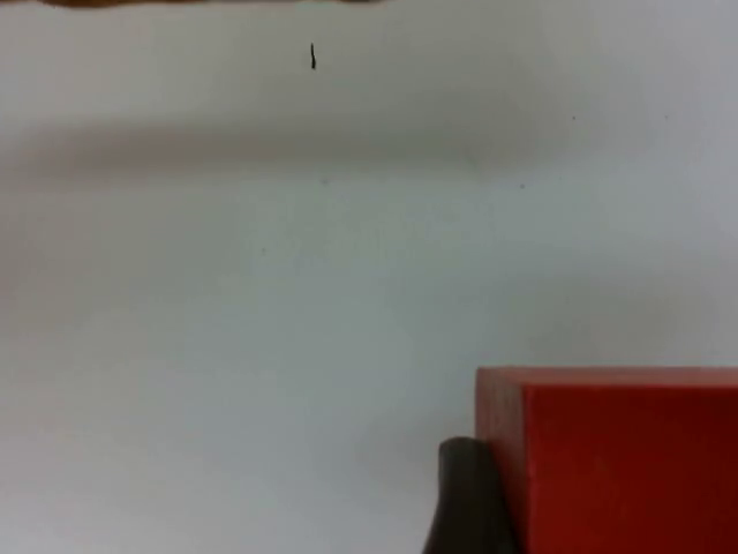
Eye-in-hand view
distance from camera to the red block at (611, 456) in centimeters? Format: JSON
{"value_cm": 8.7}
